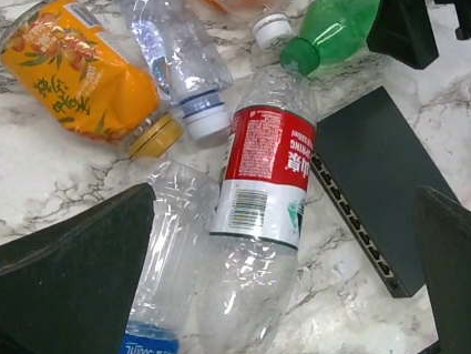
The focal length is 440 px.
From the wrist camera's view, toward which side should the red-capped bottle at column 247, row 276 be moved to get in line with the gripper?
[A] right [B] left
[A]
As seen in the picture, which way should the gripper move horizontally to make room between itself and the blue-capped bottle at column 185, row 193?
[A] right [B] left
[A]
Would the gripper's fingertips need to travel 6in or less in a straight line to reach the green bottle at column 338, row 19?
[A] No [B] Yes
[A]
